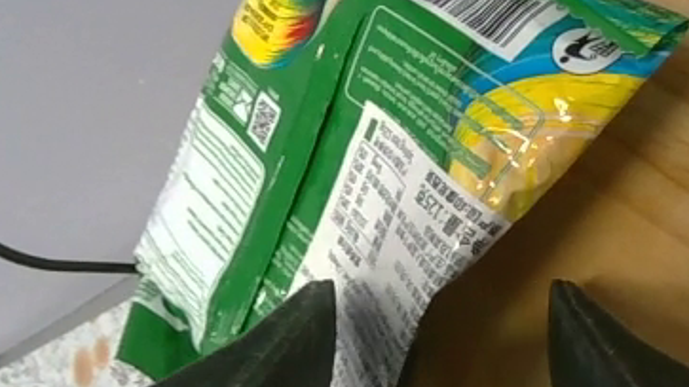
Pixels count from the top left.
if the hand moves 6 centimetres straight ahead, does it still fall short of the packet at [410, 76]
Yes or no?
No
